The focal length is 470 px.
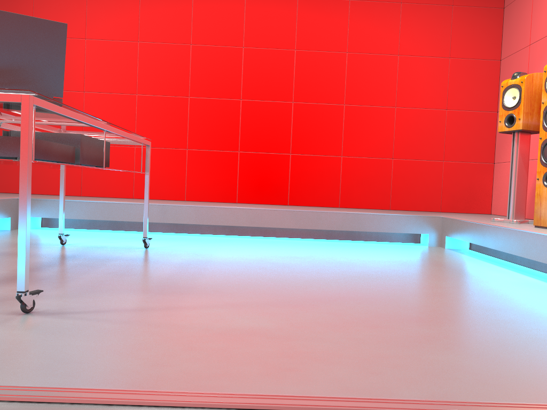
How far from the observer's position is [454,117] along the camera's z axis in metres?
4.61

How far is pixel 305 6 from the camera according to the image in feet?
14.9

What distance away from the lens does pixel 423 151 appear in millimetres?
4616

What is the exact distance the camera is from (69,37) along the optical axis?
450 cm

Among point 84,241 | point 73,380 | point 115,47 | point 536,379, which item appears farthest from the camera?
point 115,47

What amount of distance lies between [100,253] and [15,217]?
145 cm

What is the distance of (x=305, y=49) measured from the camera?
4.55m

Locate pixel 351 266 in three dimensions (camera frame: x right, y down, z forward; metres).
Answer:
(0.44, 0.35, 2.68)

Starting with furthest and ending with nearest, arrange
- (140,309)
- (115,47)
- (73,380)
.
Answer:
1. (115,47)
2. (140,309)
3. (73,380)

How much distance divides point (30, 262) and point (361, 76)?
3.39 m

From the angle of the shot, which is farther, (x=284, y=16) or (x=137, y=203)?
(x=284, y=16)

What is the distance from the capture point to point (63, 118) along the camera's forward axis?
6.72 ft

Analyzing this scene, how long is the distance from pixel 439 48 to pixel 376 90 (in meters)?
0.74

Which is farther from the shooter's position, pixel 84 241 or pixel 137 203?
pixel 137 203

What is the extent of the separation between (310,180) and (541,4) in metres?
2.45

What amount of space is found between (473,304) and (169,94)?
3527 millimetres

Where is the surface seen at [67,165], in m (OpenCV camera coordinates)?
(-0.76, -0.15, 1.75)

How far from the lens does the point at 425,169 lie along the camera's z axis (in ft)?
15.2

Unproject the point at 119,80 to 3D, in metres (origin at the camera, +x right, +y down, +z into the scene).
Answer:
(-1.47, -1.19, 4.53)

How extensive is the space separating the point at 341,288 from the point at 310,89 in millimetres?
2896

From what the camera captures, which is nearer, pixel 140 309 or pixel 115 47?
pixel 140 309

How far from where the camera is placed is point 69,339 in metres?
1.26

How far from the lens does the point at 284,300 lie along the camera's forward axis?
1.80 m
